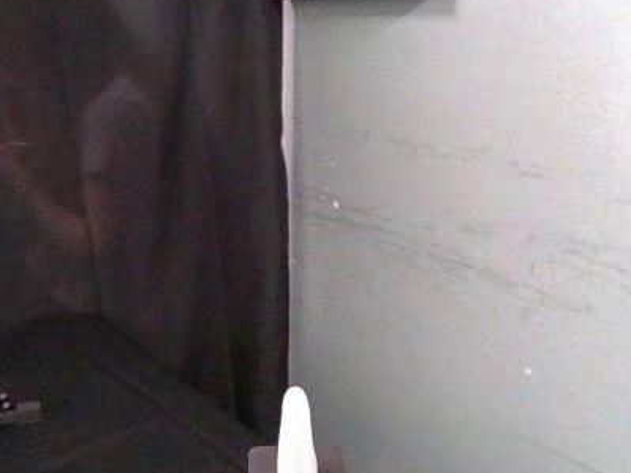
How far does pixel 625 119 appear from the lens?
25.60 inches

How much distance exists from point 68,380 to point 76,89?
401 mm

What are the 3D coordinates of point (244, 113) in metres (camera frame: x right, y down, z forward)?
(-0.108, -0.186, 0.935)

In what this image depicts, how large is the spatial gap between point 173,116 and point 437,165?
390 millimetres

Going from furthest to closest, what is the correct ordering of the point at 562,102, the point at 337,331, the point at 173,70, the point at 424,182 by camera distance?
the point at 337,331
the point at 173,70
the point at 424,182
the point at 562,102

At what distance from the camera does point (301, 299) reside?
1045 millimetres

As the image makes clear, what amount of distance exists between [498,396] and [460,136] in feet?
1.088

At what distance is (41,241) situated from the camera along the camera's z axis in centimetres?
89.5

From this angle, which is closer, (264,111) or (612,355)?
(612,355)

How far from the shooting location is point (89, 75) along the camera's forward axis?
0.847 metres

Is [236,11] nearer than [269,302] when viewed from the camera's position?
Yes

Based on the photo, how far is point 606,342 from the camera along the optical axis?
709 mm

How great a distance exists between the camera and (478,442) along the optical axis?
2.799 ft

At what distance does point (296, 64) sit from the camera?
3.094 feet

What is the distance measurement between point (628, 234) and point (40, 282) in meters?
0.783

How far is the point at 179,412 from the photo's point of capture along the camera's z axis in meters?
0.718

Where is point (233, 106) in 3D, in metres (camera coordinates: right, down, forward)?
(-0.125, -0.196, 0.931)

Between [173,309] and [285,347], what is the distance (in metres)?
0.199

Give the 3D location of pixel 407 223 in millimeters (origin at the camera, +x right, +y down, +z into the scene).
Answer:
(122, -17, 861)

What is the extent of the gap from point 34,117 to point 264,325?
1.578ft

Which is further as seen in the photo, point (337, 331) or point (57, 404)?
point (337, 331)

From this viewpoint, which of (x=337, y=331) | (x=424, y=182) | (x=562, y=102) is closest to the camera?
(x=562, y=102)

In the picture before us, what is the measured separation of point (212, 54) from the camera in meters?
0.904
